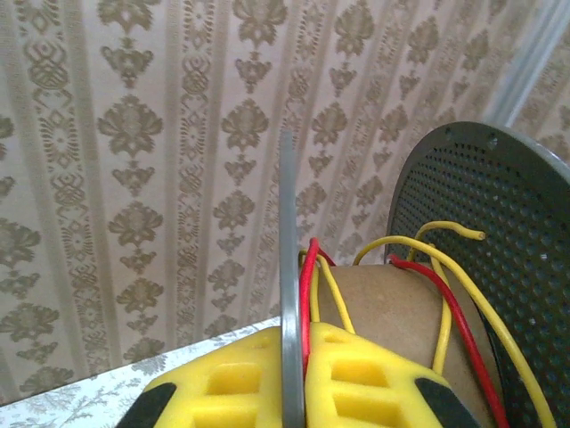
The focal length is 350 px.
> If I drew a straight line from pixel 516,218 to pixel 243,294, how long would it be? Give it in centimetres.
around 59 cm
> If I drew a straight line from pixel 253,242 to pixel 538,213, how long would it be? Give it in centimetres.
around 52 cm
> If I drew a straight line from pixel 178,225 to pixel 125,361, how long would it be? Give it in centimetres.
around 29 cm
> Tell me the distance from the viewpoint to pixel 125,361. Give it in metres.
around 0.59 m
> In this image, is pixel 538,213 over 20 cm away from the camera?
no
